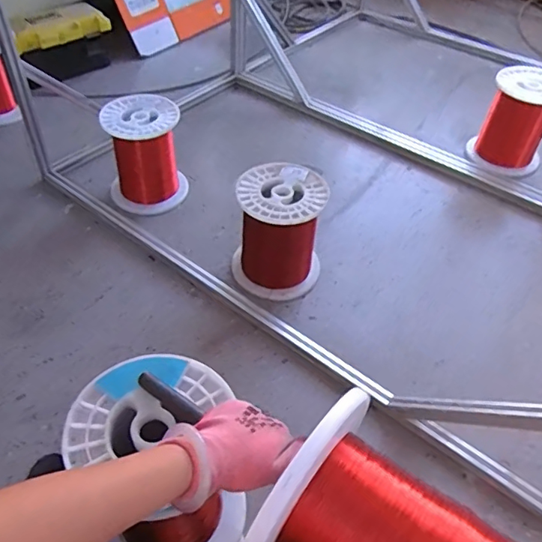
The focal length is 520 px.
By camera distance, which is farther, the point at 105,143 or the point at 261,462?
the point at 105,143

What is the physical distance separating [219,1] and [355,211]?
1.237 meters

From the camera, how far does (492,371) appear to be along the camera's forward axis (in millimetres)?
1116

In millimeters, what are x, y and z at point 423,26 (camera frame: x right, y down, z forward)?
(611, -980, 2179)

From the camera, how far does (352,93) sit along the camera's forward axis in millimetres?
1896

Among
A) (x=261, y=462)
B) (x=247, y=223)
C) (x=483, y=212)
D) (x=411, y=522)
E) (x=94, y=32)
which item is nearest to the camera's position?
(x=411, y=522)

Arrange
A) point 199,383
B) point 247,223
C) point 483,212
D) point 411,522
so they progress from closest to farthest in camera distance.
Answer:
point 411,522, point 199,383, point 247,223, point 483,212

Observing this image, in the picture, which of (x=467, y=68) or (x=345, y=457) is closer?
(x=345, y=457)

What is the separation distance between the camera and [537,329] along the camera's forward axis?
3.971 ft

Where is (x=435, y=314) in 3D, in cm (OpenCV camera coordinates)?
(37.9, 10.1, 122.2)

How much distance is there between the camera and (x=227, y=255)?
1.301 meters

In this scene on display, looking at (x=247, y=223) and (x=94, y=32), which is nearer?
(x=247, y=223)

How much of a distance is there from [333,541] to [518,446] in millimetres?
740

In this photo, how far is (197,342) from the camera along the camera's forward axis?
1.114 metres

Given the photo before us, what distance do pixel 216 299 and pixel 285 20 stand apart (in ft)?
4.983

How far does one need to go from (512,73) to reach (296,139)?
616 mm

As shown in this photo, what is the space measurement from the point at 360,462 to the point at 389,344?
765mm

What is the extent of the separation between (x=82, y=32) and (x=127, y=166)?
0.711 metres

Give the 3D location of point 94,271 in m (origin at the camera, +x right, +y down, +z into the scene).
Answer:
(-0.423, 0.002, 1.223)

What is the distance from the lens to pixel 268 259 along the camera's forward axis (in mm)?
1156

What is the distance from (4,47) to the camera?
123.3cm

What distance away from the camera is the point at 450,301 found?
1259 mm

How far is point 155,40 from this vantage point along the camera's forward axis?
2012 mm
